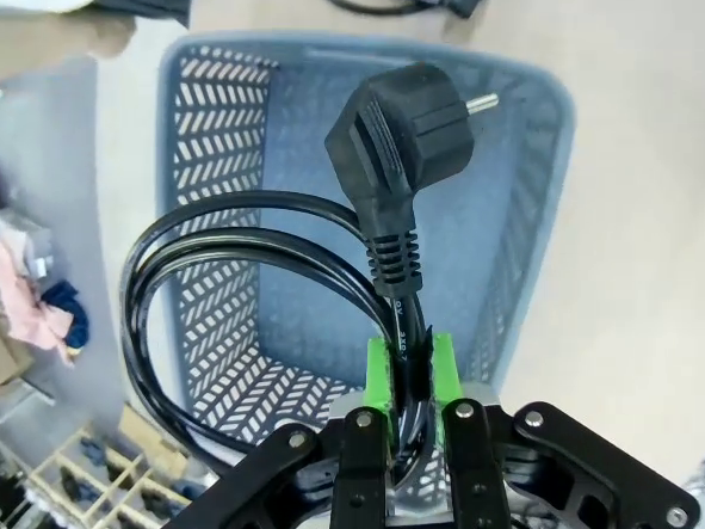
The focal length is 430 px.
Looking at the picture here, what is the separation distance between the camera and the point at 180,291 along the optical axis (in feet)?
0.96

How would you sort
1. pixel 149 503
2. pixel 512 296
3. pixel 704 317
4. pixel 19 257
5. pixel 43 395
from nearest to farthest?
1. pixel 512 296
2. pixel 704 317
3. pixel 19 257
4. pixel 149 503
5. pixel 43 395

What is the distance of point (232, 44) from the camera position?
0.21 meters

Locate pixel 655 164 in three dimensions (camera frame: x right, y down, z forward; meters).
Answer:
(0.227, -0.076, 0.263)

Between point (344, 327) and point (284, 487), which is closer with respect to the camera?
point (284, 487)

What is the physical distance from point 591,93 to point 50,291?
95.49 inches

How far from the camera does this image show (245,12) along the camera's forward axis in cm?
31.4

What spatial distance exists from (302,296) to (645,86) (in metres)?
0.34

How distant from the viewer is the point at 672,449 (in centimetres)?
33.6

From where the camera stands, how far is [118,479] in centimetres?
215.7

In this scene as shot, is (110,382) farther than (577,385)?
Yes

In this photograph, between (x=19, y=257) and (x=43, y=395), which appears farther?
(x=43, y=395)

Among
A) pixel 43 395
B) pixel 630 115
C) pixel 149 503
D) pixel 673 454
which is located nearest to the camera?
pixel 630 115

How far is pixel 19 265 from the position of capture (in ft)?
5.54

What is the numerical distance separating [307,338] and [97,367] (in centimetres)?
227.4

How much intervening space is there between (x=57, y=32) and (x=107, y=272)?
1.66m

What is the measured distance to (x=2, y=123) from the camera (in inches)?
67.77

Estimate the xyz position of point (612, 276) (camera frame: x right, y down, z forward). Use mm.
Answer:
(208, 9, 304)

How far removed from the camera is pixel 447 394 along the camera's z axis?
11.6 cm

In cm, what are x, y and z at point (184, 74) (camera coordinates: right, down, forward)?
(-10.3, -11.6, 23.4)

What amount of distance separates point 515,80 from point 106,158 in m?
1.79

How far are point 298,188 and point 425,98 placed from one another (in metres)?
0.26

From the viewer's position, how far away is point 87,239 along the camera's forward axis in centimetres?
176.3
